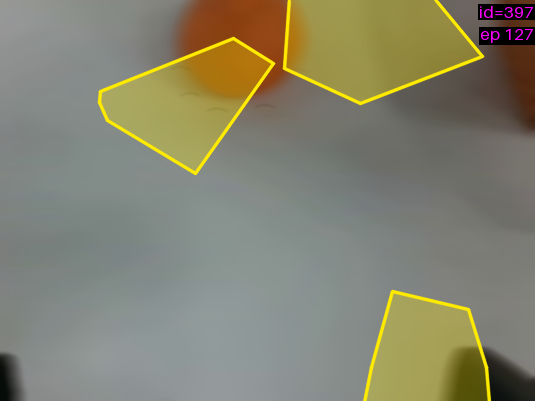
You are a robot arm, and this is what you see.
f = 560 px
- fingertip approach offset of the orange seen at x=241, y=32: 334mm
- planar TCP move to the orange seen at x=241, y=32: right 24mm; up 47mm
